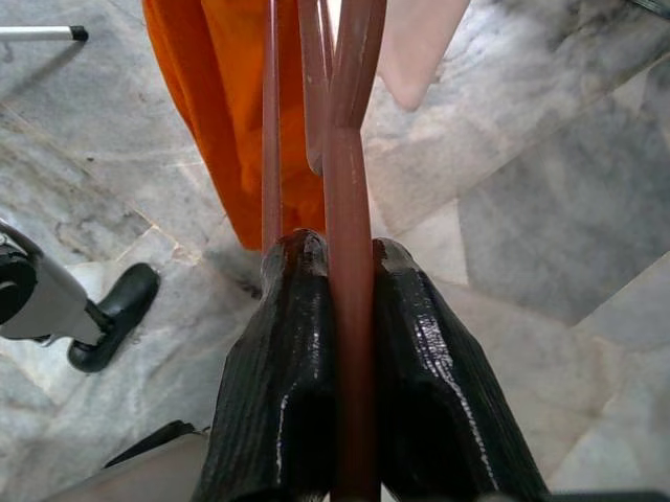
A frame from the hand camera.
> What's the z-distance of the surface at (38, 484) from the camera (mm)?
623
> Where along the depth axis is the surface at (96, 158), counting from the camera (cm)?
76
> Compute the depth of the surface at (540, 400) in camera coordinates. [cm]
71
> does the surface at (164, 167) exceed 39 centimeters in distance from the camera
Yes
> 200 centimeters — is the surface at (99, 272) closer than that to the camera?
Yes
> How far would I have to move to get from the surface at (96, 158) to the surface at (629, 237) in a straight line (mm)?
995
